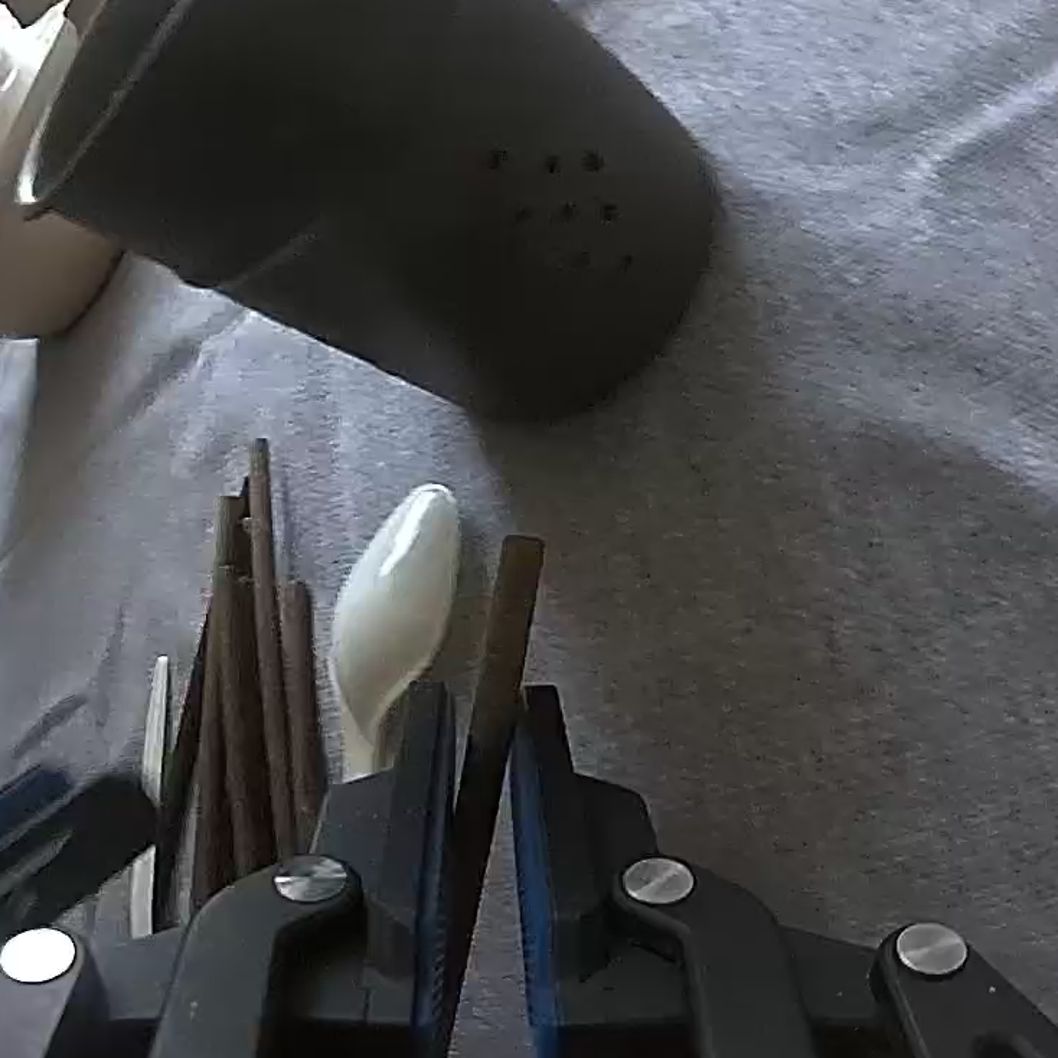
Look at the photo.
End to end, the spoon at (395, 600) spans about 5 centimetres.
